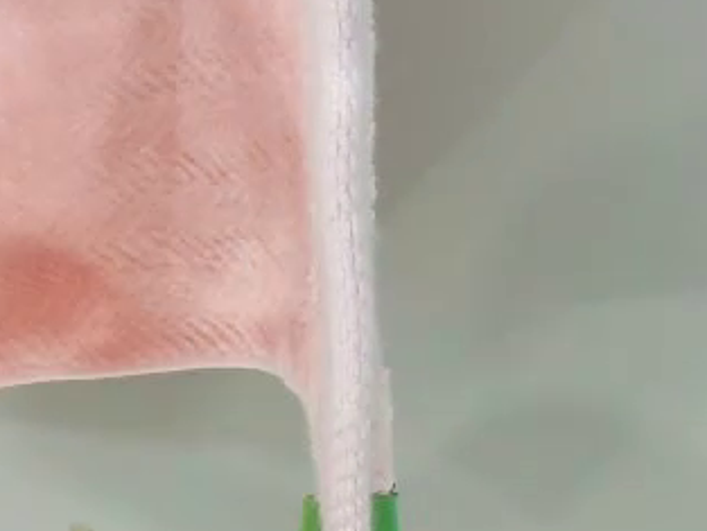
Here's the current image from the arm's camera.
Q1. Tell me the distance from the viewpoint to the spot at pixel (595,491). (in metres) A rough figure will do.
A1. Approximately 0.49 m.

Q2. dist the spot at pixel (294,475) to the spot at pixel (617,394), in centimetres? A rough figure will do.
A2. I get 21 cm.

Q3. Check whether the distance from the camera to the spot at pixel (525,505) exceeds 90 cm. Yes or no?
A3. No.

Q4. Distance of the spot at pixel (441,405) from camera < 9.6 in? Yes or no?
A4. No.

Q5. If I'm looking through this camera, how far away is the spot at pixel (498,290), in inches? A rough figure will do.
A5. The spot at pixel (498,290) sits about 19 in away.

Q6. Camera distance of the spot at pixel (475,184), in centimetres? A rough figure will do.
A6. Close to 47 cm.

